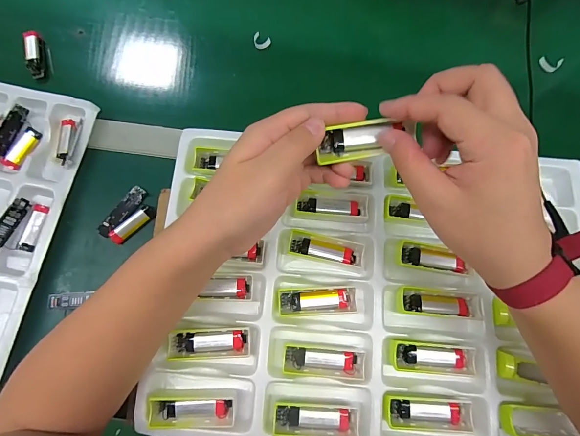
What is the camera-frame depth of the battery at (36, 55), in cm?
44.4
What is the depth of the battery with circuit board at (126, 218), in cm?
38.8
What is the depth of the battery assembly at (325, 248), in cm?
35.2
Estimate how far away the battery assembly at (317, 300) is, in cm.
33.8
